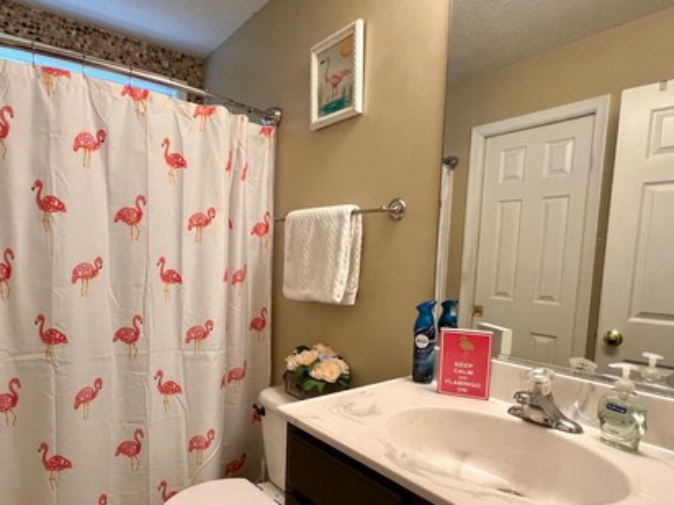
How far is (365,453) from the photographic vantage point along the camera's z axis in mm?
760

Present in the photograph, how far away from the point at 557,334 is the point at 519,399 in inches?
7.7

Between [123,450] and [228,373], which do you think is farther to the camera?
[228,373]

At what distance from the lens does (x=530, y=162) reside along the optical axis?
1.15m

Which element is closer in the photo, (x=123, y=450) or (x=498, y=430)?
(x=498, y=430)

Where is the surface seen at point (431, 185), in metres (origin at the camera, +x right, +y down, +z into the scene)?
(0.26, -0.19, 1.33)

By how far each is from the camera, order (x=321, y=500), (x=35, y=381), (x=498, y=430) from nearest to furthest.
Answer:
(x=321, y=500) → (x=498, y=430) → (x=35, y=381)

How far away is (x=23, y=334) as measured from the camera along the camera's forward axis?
3.94 ft

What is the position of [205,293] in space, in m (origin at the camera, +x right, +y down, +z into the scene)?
(-0.54, 0.17, 1.61)

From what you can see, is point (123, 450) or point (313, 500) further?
point (123, 450)

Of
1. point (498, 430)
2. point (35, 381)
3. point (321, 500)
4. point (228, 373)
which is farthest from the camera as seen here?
point (228, 373)

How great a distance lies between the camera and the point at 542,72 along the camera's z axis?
3.79 feet

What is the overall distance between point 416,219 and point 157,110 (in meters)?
0.99

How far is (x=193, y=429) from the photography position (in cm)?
157

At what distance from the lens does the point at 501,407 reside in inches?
41.9

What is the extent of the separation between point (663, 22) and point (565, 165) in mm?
291

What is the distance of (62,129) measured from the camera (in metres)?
1.28

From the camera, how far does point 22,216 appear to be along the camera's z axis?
47.5 inches

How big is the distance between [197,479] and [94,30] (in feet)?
7.19

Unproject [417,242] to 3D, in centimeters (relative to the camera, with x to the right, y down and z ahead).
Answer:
(23, -2, 135)

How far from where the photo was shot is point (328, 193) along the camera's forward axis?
1641 millimetres

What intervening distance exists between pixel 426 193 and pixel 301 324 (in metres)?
0.75

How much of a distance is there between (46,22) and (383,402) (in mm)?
2252
